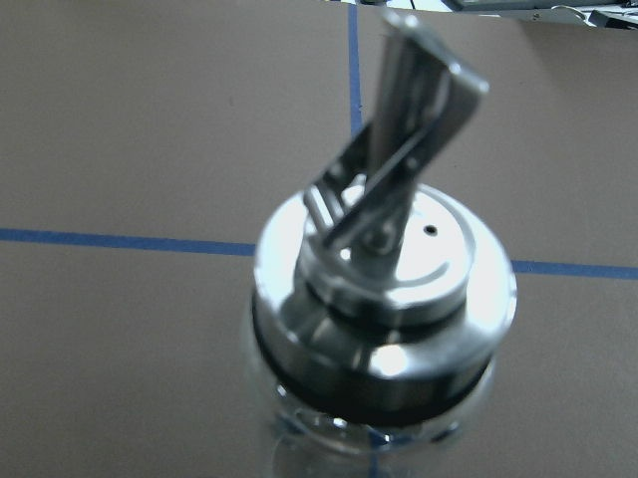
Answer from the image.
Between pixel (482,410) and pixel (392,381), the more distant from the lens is pixel (482,410).
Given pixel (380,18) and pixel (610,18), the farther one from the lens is pixel (610,18).
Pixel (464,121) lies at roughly 13.4 cm from the camera.
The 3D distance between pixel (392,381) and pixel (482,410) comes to 10.7 cm.
